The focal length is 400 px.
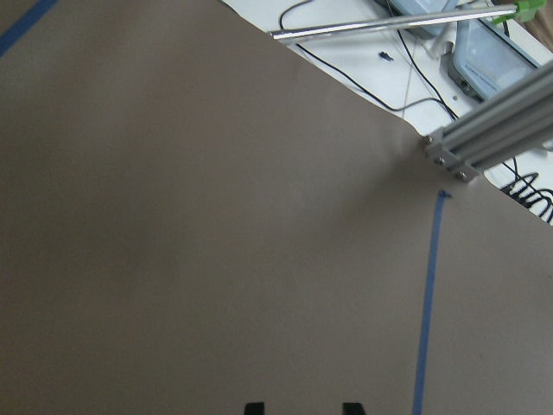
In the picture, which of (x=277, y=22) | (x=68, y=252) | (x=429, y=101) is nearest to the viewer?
(x=68, y=252)

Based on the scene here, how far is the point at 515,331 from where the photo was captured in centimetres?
41.4

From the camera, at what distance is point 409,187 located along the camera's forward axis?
416mm

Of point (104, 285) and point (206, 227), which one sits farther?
point (206, 227)

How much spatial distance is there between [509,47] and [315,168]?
2.391ft

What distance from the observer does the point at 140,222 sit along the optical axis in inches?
10.80

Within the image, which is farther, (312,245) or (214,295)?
(312,245)

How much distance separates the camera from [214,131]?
329mm

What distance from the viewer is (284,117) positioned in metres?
0.370

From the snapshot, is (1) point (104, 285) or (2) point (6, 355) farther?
(1) point (104, 285)

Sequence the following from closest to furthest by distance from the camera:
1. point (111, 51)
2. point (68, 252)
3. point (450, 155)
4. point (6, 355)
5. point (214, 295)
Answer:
point (6, 355)
point (68, 252)
point (214, 295)
point (111, 51)
point (450, 155)

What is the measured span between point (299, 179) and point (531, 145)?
23.2cm

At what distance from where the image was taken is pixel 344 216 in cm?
36.1

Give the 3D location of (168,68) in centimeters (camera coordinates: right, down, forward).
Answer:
(-8.9, -11.6, 32.9)

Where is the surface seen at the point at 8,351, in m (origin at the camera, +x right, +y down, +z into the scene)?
(-0.145, 0.077, 0.216)

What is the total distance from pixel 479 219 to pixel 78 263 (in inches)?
16.04

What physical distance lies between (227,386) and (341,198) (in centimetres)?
18.8

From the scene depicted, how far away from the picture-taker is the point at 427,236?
15.85 inches

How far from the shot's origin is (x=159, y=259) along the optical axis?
0.271m

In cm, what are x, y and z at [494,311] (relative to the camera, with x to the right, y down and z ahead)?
(22.3, 10.4, 41.0)

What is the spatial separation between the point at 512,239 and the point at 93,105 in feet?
1.510

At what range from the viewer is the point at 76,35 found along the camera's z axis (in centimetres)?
30.2

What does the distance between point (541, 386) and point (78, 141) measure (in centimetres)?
47.8
